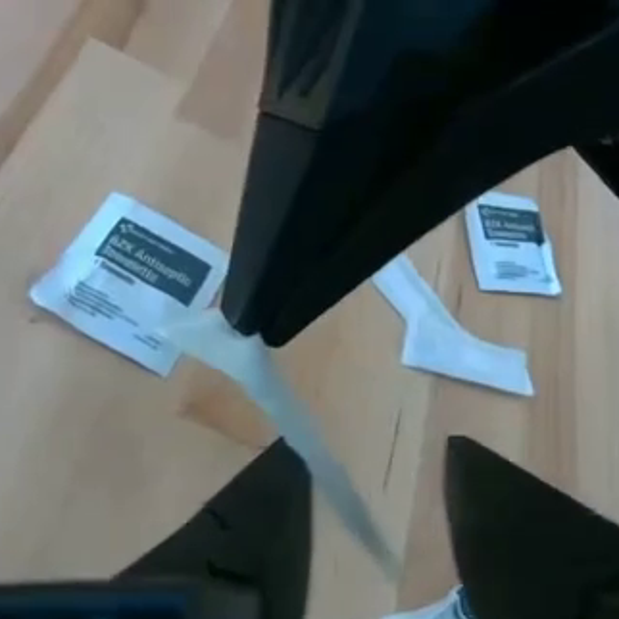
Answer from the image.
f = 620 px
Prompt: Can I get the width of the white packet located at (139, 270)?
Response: 4.6 cm

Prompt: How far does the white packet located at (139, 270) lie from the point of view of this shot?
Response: 22.1 cm

